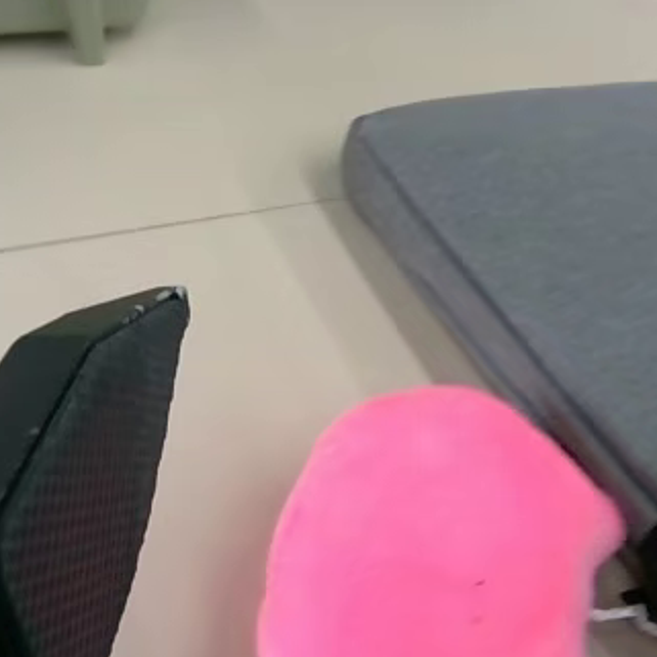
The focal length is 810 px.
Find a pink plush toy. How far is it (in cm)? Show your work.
Pixel: (441, 547)
Endpoints: (269, 561), (600, 561)
Size in pixels = 600 - 269 = 331 px
Physical size ≈ 8.0 cm
Depth = focal length · physical size / size in pixels = 810 · 8.0 / 331 = 19.6 cm
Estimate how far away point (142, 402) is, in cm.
8.6
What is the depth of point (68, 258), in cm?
27.6
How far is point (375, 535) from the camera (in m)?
0.180
